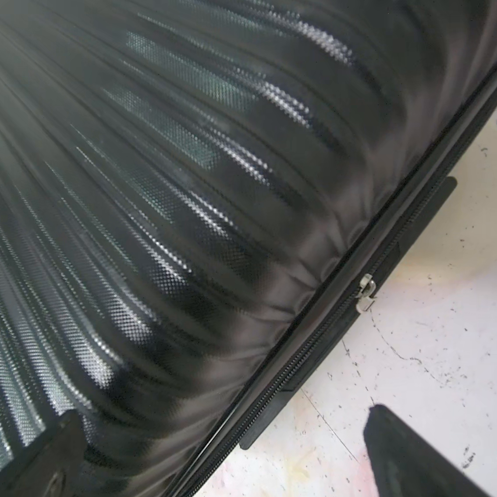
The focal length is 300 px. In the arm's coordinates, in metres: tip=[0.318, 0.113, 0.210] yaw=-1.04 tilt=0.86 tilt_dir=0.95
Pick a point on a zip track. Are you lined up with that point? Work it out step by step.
Zip track: at (295, 360)
Going straight down, the gripper lands at: (314, 384)
Error right in the picture ≈ 0.010 m (measured in the arm's xy plane; from this camera angle, the point appears left of the landing spot)
Error up in the picture ≈ 0.019 m
Picture right, in the arm's axes = (cos(yaw), sin(yaw)) = (cos(-1.04), sin(-1.04)) = (0.506, -0.862)
Picture up, in the arm's axes = (-sin(yaw), cos(yaw)) = (0.862, 0.506)
Move = error right * picture right + error up * picture up = 0.010 * (0.506, -0.862) + 0.019 * (0.862, 0.506) = (0.021, 0.001) m
Target = tip + move = (0.318, 0.113) + (0.021, 0.001) = (0.339, 0.114) m
Distance to move = sqrt(0.021^2 + 0.001^2) = 0.021 m
Lined up (within 0.02 m)? 0.021 >= 0.02, so no
